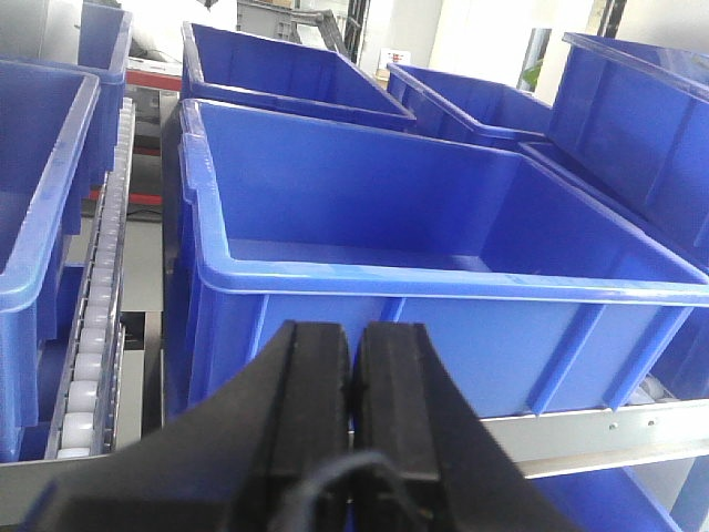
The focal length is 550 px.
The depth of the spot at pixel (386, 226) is 75cm.
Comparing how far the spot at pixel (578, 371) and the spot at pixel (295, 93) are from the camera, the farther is the spot at pixel (295, 93).
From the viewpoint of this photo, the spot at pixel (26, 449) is 40cm away.
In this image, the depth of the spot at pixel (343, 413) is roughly 9cm.
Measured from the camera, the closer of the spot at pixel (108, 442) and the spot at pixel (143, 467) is the spot at pixel (143, 467).
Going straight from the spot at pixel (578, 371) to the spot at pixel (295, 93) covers 87cm.
